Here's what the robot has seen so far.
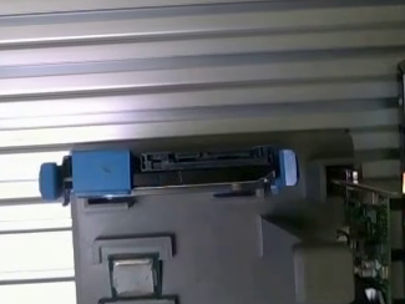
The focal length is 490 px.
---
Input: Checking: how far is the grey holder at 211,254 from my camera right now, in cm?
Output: 37.1
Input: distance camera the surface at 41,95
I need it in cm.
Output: 37.4
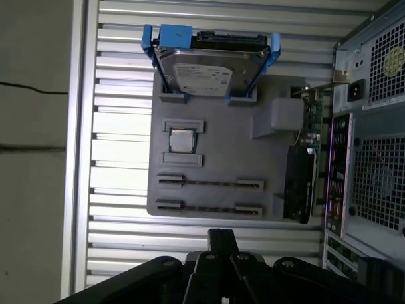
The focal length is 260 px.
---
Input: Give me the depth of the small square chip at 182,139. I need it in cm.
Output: 36.2
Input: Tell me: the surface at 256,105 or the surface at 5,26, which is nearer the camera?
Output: surface at 256,105
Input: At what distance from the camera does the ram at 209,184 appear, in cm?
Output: 36.9
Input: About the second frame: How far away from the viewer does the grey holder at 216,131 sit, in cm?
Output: 37.1
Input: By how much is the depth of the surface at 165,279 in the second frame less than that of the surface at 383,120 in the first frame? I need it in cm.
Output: 29.1
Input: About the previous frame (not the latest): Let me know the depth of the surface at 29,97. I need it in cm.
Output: 37.3
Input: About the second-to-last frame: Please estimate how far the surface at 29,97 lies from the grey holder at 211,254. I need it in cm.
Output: 18.4
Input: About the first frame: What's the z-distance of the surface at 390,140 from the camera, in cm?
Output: 39.0
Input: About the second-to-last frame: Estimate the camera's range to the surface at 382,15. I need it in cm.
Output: 39.2
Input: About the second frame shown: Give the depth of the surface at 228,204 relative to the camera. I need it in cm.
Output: 37.0
